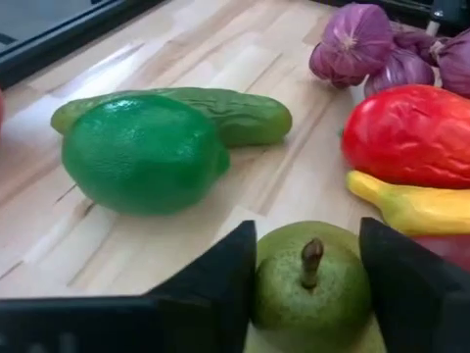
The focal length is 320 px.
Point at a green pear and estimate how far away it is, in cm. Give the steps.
Location: (310, 313)
Opposite edges: (256, 287), (368, 287)
Size in the image = 368 - 256 = 112 px
Actual size ≈ 3.2 cm
Distance from the camera = focal length × actual size / size in the image = 320 × 3.2 / 112 = 9.1 cm
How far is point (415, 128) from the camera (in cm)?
18.5
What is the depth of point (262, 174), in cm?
22.0
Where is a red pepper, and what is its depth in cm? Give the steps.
Location: (431, 138)
Opposite edges: (435, 187), (445, 90)
Size in the image = √((445 - 435)² + (187 - 90)²) = 98 px
Actual size ≈ 6.0 cm
Distance from the camera = focal length × actual size / size in the image = 320 × 6.0 / 98 = 19.6 cm
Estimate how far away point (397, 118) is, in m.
0.188
